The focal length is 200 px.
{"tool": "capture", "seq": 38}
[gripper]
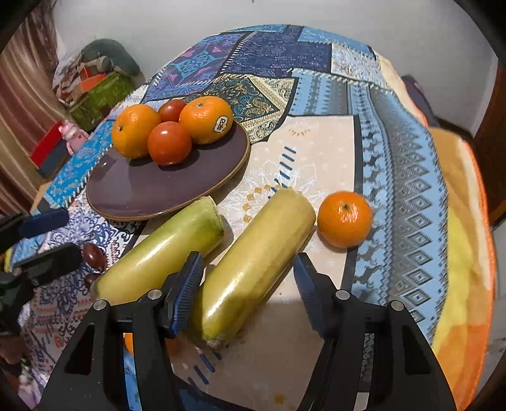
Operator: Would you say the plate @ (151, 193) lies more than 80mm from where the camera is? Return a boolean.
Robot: True
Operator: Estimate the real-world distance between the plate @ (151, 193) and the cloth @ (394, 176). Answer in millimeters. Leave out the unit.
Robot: 217
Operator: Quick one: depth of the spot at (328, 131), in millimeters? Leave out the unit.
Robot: 176
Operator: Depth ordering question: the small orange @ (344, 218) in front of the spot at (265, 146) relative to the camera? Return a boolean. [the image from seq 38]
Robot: True
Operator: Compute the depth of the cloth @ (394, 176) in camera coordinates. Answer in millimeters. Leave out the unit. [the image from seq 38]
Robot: 123
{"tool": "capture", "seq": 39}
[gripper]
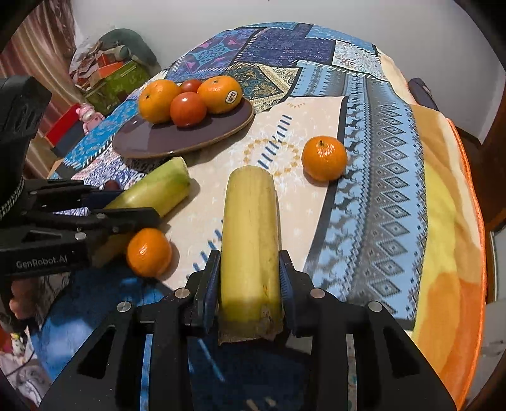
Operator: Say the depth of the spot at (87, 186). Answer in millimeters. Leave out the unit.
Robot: 129
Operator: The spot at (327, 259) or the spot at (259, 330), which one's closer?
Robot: spot at (259, 330)
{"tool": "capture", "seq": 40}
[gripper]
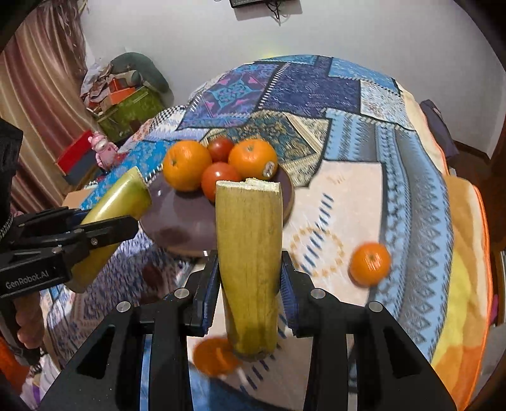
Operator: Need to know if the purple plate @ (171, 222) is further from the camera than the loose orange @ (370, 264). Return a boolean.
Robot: True
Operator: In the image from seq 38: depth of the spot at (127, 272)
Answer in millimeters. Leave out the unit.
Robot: 104
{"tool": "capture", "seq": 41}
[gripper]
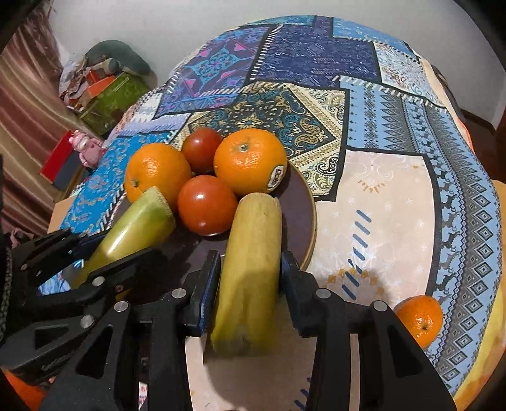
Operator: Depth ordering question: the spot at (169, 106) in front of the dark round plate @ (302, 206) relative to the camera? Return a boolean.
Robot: False
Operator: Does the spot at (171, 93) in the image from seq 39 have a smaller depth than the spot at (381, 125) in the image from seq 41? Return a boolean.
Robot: False
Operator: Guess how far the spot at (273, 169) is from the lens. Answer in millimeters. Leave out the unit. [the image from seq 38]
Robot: 173
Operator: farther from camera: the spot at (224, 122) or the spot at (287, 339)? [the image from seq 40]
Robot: spot at (224, 122)
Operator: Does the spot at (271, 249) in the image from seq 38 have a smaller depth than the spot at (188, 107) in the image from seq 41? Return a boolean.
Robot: True
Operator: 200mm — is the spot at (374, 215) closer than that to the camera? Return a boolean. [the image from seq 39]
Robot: True
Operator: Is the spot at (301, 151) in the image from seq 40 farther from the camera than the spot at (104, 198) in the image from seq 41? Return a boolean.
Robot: True
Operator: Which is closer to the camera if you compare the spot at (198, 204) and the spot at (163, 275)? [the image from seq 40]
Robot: spot at (163, 275)
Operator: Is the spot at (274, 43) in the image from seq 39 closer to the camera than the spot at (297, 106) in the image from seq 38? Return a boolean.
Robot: False
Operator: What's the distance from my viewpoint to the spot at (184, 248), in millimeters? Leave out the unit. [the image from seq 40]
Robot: 181
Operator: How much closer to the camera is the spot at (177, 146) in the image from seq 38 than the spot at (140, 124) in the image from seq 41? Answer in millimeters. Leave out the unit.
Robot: 171
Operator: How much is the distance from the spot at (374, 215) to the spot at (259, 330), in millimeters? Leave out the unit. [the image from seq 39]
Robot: 108
